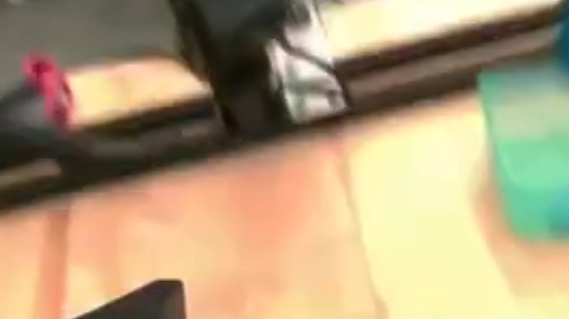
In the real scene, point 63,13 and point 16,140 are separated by 211.0 cm, point to point.
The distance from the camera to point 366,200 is 56.0 cm.
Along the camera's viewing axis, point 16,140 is 58.7 cm out.
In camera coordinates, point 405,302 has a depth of 48.6 cm.
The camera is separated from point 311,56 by 65.8 cm.
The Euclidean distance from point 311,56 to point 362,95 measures 6.5 cm.
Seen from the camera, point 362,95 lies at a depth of 63.2 cm.
